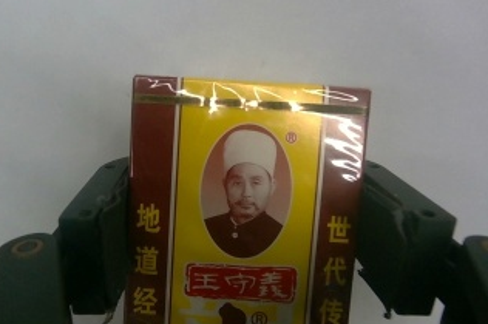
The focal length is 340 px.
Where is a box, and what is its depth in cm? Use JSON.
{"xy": [247, 230], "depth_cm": 7.9}
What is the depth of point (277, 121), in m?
0.076
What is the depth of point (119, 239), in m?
0.076
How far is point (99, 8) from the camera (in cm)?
11.2
